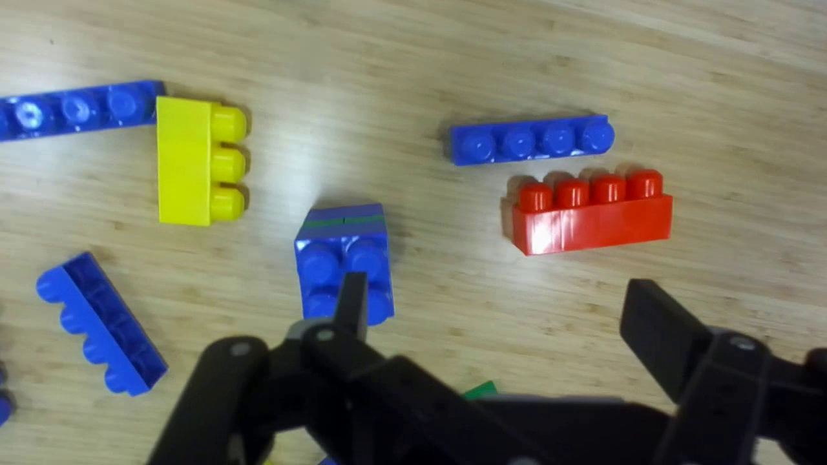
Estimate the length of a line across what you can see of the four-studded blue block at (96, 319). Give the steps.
Actual size ~ 12.4 cm
Edges: (59, 266), (146, 391)
Size in the image = sqrt((146 - 59)**2 + (391 - 266)**2) = 152 px
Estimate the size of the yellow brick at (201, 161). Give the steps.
Actual size ~ 9.3 cm
Edges: (201, 101), (201, 225)
Size in the image = 225 - 101 = 124 px
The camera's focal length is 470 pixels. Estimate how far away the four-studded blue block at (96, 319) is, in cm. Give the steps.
Distance from the camera = focal length * actual size / size in the image = 470 * 12.4 / 152 = 38.3 cm
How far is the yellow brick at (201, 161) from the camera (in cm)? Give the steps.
Distance from the camera = focal length * actual size / size in the image = 470 * 9.3 / 124 = 35.2 cm
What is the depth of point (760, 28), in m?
0.40
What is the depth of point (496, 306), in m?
0.45
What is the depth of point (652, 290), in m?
0.14
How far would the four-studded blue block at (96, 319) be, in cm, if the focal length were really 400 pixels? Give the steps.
Distance from the camera = focal length * actual size / size in the image = 400 * 12.4 / 152 = 32.6 cm
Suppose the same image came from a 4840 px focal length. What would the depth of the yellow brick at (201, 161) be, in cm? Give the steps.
Distance from the camera = focal length * actual size / size in the image = 4840 * 9.3 / 124 = 363.0 cm
